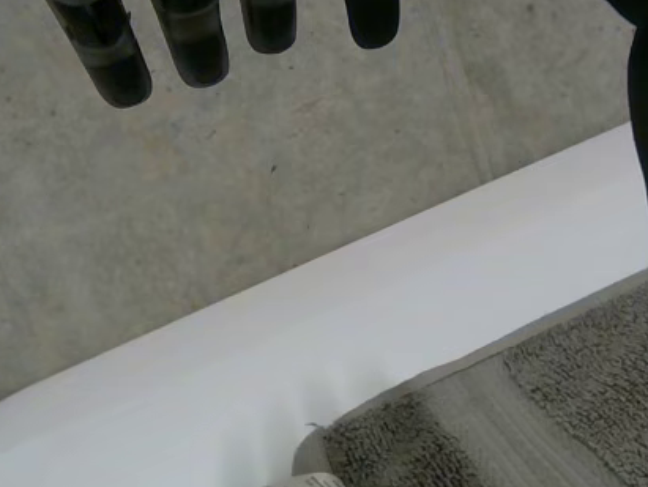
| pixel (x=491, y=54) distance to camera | 631 mm |
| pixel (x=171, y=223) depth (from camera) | 627 mm |
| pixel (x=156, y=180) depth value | 618 mm |
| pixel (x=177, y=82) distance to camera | 603 mm |
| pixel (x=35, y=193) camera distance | 608 mm |
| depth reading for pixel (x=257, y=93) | 613 mm |
